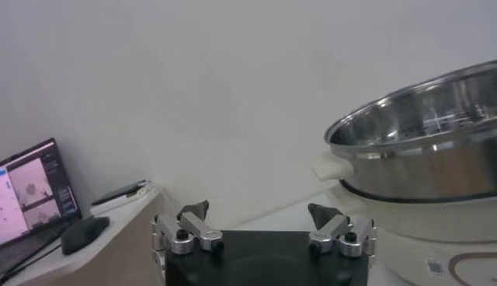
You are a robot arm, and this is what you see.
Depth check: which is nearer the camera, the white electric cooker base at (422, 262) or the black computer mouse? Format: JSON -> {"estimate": "white electric cooker base"}
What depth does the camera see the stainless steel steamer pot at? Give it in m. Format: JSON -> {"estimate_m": 0.248}
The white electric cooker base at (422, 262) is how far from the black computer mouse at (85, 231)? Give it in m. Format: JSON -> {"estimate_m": 0.553}
